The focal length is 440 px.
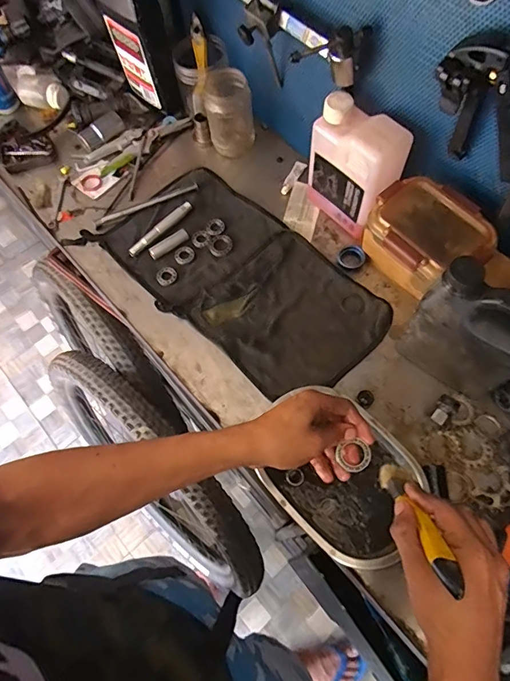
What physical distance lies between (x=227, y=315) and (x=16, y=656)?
45.8cm

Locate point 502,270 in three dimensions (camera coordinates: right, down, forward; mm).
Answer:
(315, -89, 560)

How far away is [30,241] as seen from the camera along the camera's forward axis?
172.3 centimetres

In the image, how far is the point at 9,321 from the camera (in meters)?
1.567

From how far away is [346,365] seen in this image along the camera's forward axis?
1.976ft

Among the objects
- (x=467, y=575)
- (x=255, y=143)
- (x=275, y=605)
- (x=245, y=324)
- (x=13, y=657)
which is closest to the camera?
(x=13, y=657)

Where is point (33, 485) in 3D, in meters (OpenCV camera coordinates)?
(-0.186, 0.122, 0.369)

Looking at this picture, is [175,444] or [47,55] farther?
[47,55]

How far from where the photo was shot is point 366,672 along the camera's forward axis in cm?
111.2

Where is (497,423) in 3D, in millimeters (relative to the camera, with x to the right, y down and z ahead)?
(305, 104, 552)

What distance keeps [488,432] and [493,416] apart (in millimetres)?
22

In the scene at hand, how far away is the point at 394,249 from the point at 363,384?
18.2 cm

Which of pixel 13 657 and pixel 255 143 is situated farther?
pixel 255 143

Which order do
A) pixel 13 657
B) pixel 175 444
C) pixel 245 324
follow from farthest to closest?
pixel 245 324 → pixel 175 444 → pixel 13 657

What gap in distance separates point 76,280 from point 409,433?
59.0 cm

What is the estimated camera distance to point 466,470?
542 mm

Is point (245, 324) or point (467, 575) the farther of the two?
point (245, 324)

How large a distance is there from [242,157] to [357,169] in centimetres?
28.1

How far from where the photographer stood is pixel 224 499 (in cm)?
77.0

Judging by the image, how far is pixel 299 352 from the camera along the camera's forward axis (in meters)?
0.608

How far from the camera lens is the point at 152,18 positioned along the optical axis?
629 mm

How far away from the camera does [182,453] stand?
0.417 m

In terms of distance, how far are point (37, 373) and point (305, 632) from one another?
1.160 metres
